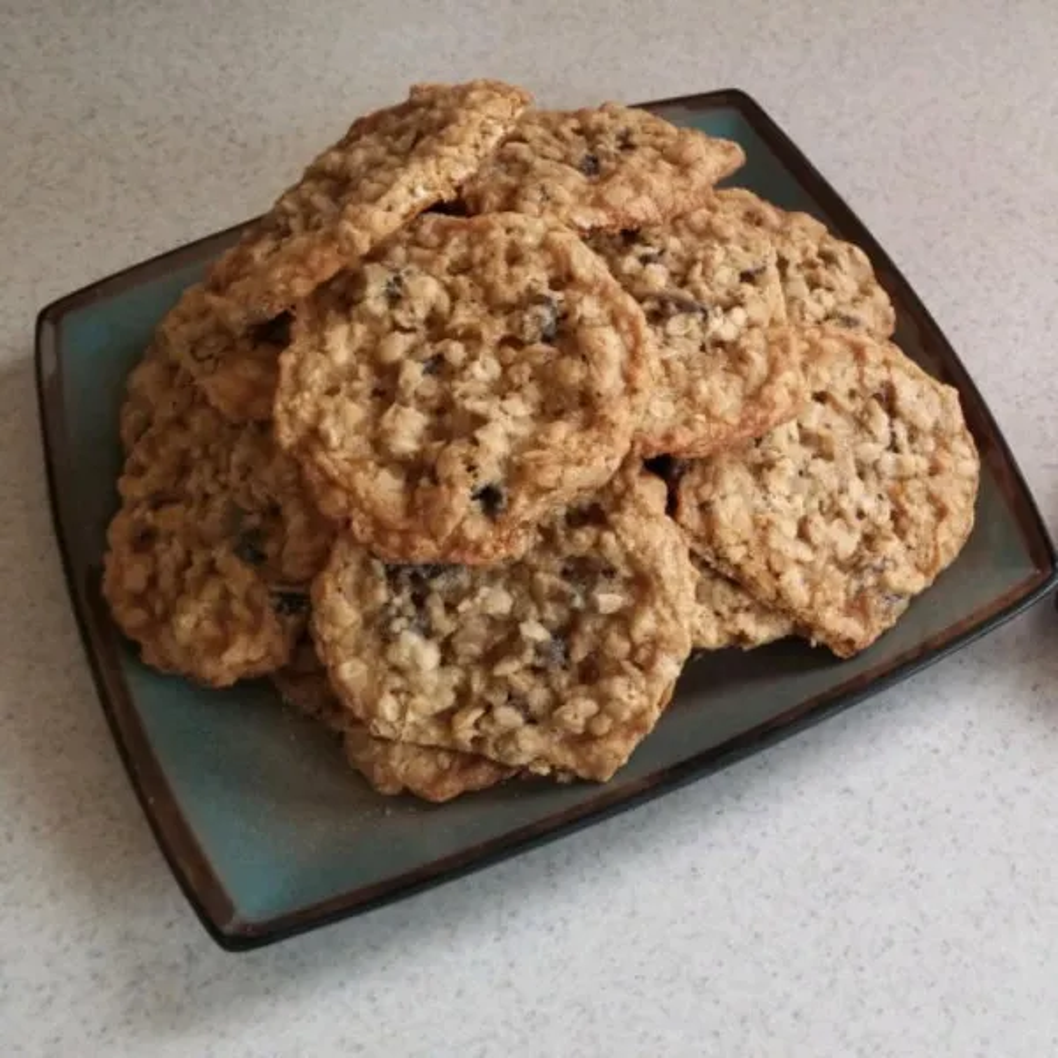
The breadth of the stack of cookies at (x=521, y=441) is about 186 millimeters.
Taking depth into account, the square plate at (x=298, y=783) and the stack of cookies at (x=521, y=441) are 94 millimeters apart.
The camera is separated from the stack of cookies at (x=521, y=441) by 436 millimeters.
